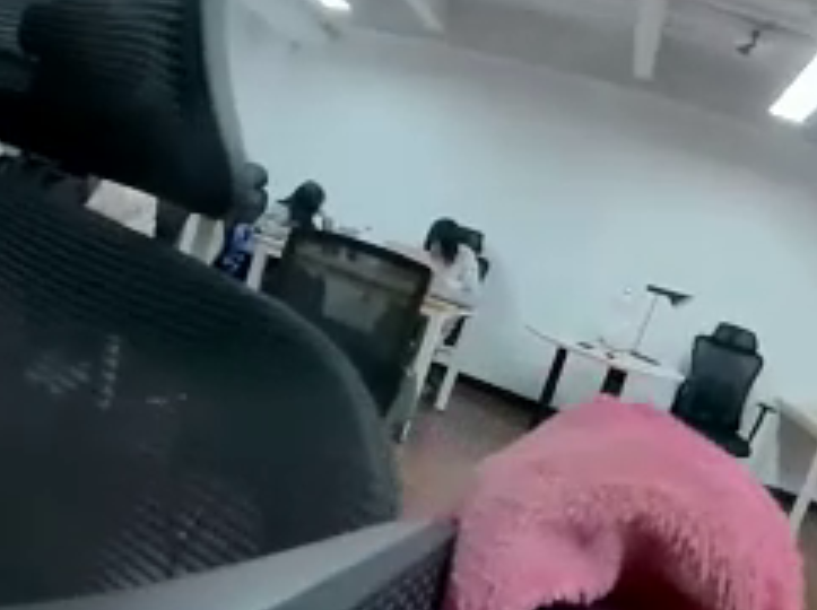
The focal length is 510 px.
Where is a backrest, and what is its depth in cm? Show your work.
Position in the image: (361, 293)
Opposite edges: (267, 285), (416, 340)
Size in the image = √((416 − 267)² + (340 − 285)²) = 159 px
Real size ≈ 47.7 cm
Distance from the camera = focal length × real size / size in the image = 510 × 47.7 / 159 = 153.0 cm
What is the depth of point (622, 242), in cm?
353.1
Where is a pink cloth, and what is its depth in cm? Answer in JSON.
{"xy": [615, 503], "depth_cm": 8.8}
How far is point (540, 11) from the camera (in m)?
3.69
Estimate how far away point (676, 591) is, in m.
0.09
